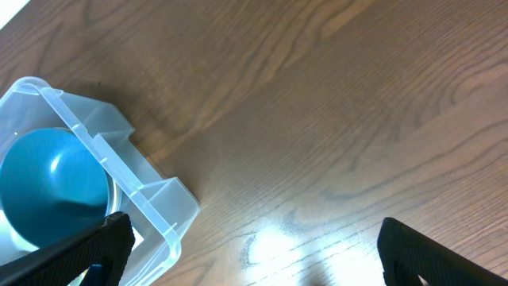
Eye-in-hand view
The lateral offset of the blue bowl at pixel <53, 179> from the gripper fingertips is 317 millimetres left.
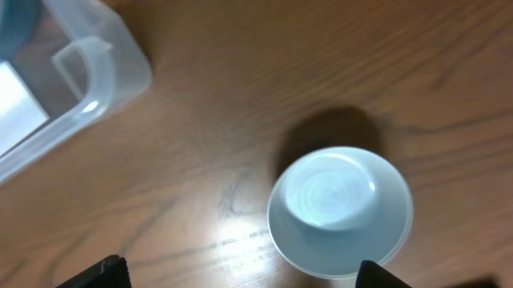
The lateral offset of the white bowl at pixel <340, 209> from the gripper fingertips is 99 millimetres right.
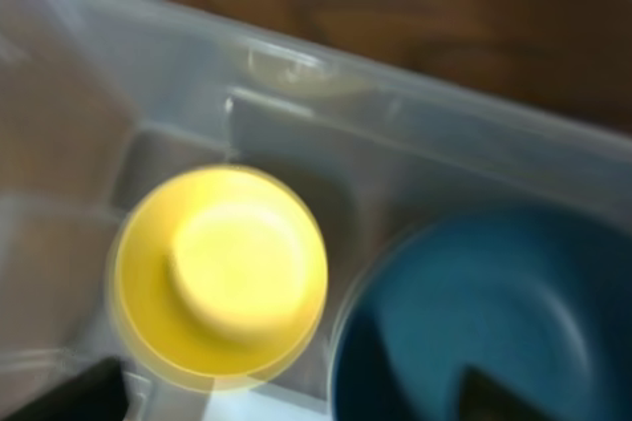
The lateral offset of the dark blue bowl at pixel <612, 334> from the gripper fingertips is 155 millimetres right.
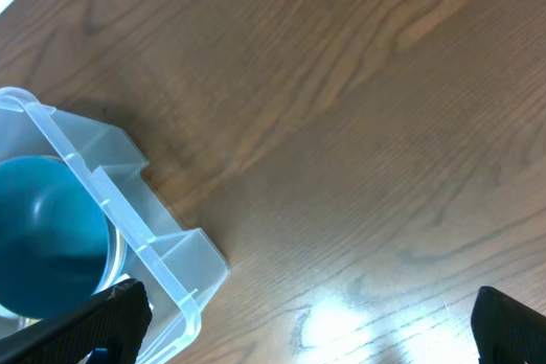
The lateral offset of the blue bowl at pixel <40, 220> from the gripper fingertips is 317 millimetres left.
